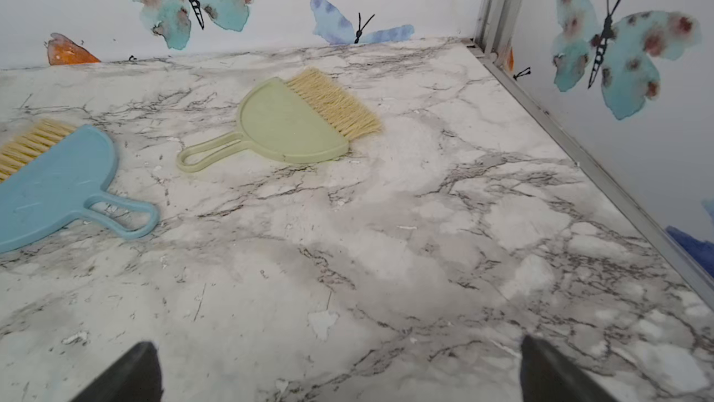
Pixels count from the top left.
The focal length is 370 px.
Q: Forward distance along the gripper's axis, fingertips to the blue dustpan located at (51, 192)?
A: 6.3 in
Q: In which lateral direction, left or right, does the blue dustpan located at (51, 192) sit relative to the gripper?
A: left
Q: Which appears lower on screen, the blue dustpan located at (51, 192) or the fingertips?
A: the fingertips
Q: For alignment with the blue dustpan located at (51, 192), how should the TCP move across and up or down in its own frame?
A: 7.8 in left / 2.1 in down
